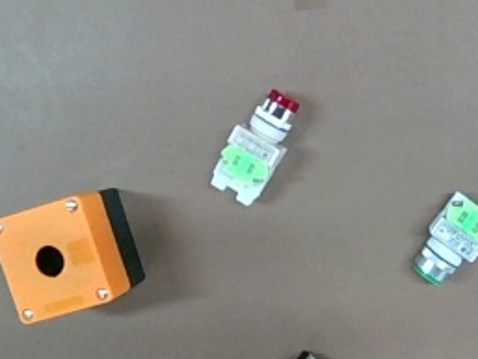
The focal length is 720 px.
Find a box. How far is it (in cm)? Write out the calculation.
Position in the image: (66, 257)
Endpoints: (5, 274), (128, 237)
Size in pixels = sqrt((128 - 5)^2 + (274 - 237)^2) = 128 px
Real size: about 8.6 cm
Depth = focal length * real size / size in pixels = 720 * 8.6 / 128 = 48.4 cm
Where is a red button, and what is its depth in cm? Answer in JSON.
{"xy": [253, 149], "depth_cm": 51.0}
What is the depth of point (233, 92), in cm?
53.4
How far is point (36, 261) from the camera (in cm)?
49.8
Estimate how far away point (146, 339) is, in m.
0.568
